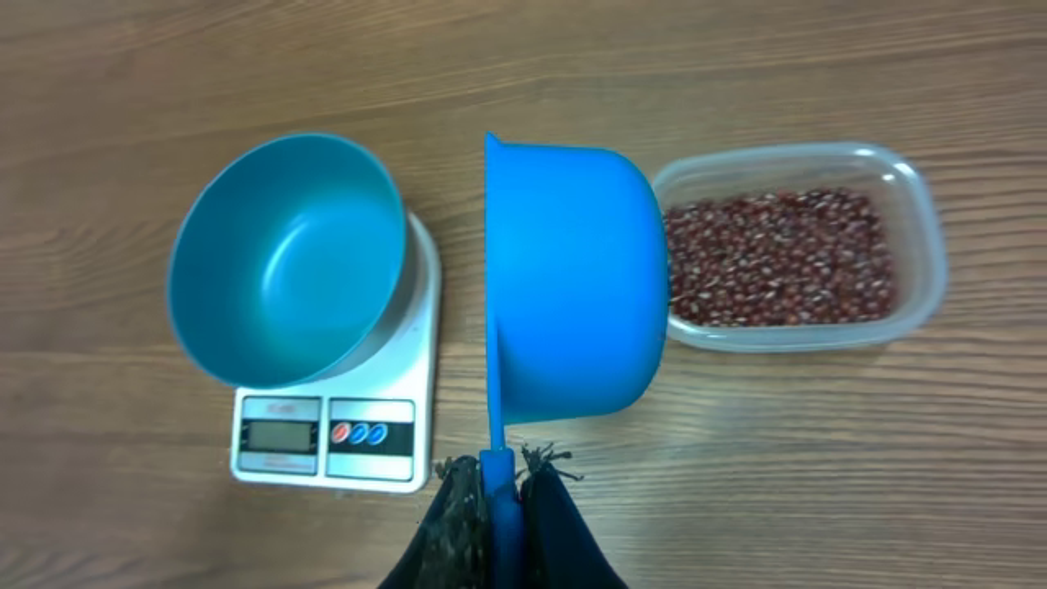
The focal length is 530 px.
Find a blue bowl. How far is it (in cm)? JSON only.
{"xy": [288, 254], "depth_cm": 40.4}
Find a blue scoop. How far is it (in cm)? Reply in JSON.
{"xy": [576, 234], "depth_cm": 10.2}
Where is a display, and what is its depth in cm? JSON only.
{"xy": [285, 436], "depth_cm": 38.6}
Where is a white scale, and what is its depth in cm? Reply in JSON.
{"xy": [332, 432], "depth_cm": 37.9}
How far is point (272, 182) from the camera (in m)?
0.376
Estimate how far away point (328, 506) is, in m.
0.384
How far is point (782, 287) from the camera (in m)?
0.311
